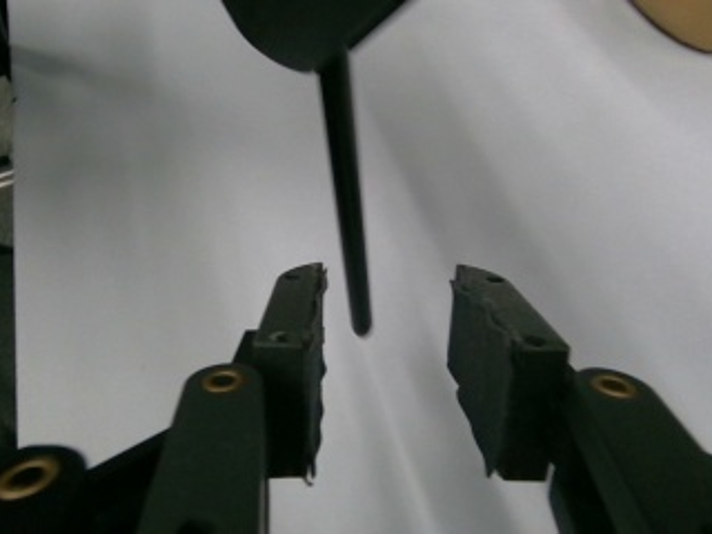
Question: Quick check: how far is the spot at pixel x=566, y=212 from the spot at pixel x=557, y=145, in cm?
Answer: About 3.1 cm

Question: For this image, determine the depth of the spot at pixel x=230, y=245. [cm]
Answer: About 18.4 cm

Question: What's the range from the camera to the spot at pixel x=328, y=432, in cm?
Answer: About 15.1 cm

Question: How much is the distance from the spot at pixel x=230, y=245 to the spot at pixel x=328, y=250, in cm?
Answer: About 3.8 cm

